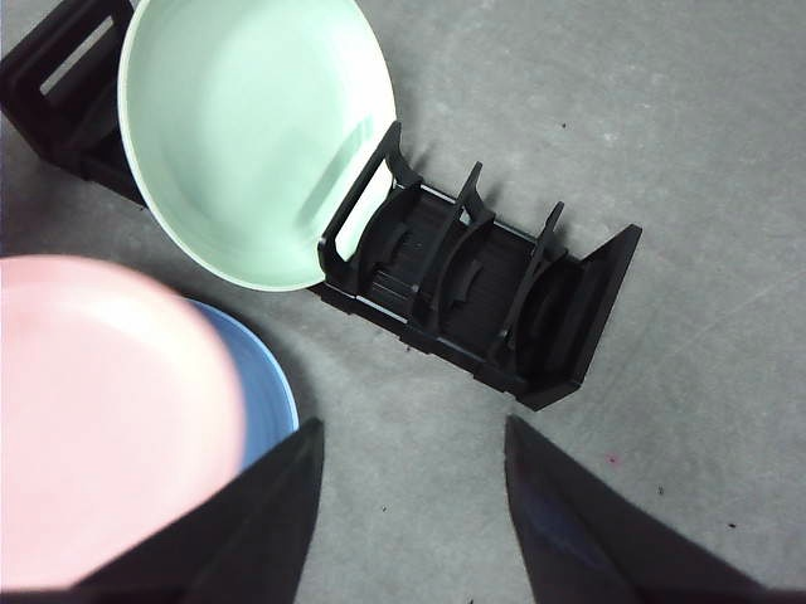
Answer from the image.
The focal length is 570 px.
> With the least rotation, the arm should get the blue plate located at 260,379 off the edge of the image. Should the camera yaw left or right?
right
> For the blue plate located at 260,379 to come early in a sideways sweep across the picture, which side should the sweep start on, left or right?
left
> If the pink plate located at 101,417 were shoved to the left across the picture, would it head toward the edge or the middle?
the edge
